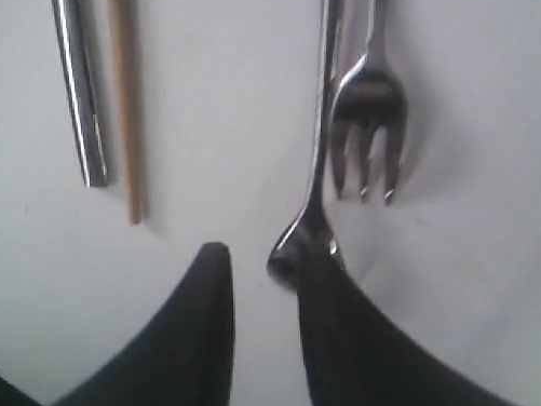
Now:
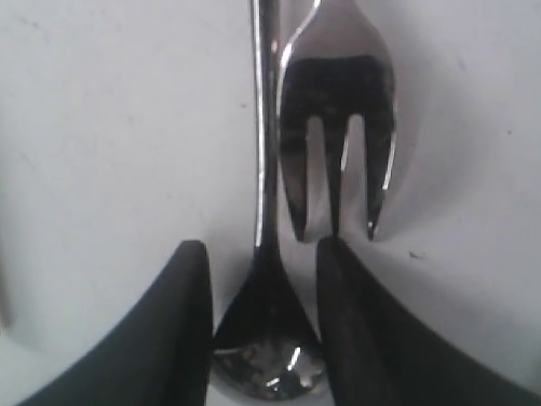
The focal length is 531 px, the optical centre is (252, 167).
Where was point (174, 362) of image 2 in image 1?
on the gripper
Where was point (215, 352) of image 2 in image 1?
on the gripper
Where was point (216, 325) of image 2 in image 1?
on the gripper
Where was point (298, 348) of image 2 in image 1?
on the gripper
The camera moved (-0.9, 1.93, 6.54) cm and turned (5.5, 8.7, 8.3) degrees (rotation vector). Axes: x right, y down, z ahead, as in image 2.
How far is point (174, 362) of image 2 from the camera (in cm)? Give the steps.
Same point in image 1: it moves with the camera, so can't triangulate
Depth by eye ≈ 8.1 cm
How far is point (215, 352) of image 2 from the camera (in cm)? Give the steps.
Same point in image 1: it moves with the camera, so can't triangulate
Depth by eye ≈ 8.5 cm
